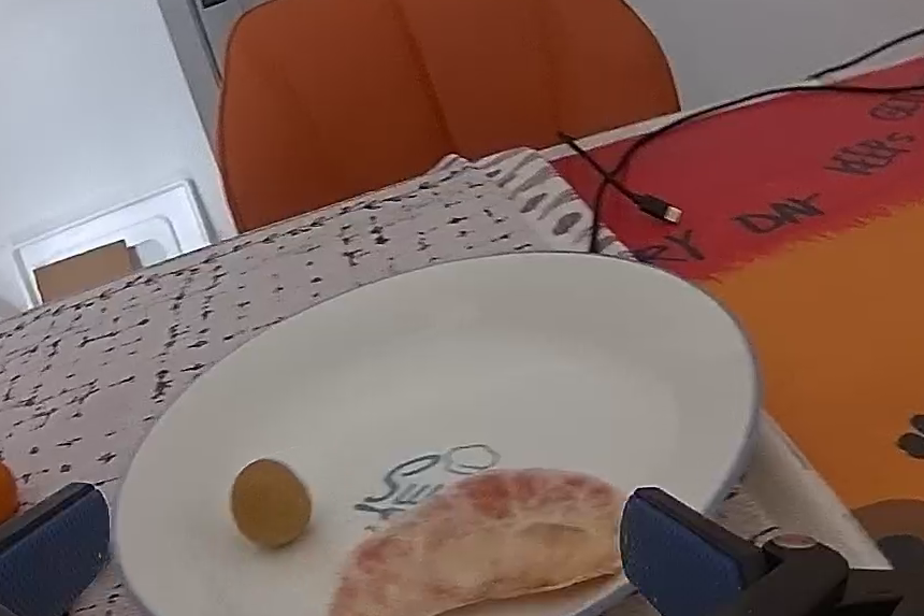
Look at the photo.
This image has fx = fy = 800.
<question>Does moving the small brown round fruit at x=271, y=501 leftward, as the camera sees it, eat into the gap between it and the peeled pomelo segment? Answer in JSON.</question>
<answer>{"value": "no"}</answer>
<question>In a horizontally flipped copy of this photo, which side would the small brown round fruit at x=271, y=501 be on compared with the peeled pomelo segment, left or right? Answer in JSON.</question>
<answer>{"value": "right"}</answer>
